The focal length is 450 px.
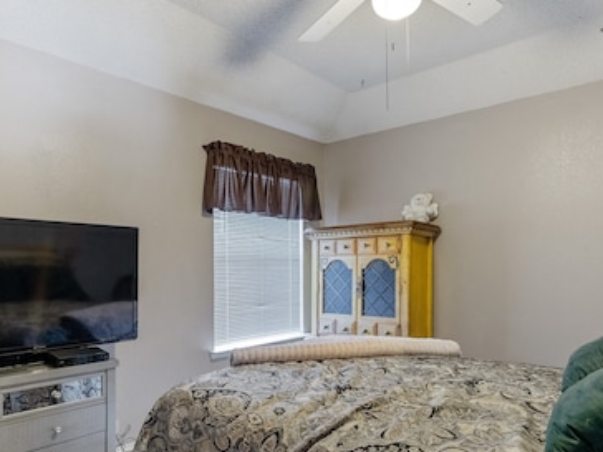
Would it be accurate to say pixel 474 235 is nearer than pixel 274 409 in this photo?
No

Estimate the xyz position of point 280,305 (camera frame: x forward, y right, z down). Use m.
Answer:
(4.01, -0.20, 0.74)

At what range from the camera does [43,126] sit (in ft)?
8.38

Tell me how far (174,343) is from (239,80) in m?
1.99

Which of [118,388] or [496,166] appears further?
[496,166]

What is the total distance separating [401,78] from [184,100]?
1.74 m

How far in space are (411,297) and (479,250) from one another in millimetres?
660

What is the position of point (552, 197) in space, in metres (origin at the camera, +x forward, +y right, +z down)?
(3.26, 1.75, -0.18)

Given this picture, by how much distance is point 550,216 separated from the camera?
3253 mm

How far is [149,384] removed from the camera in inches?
114

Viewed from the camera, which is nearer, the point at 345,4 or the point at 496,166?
the point at 345,4

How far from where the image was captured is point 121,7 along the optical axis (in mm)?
2573

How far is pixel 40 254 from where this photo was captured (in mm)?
2246

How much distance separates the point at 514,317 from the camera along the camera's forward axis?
3.33 metres

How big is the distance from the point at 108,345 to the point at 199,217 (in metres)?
1.13

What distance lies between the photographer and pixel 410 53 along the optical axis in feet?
11.0

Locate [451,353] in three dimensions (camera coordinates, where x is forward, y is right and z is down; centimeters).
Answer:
(244, 81, 71)

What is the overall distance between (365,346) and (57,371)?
1.55m

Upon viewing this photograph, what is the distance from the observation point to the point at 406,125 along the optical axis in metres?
3.97

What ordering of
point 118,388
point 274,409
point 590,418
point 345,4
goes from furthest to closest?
point 118,388 > point 345,4 > point 274,409 > point 590,418

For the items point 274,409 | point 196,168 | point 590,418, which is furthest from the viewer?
point 196,168

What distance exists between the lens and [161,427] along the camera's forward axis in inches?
64.6

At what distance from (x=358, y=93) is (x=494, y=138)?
47.0 inches
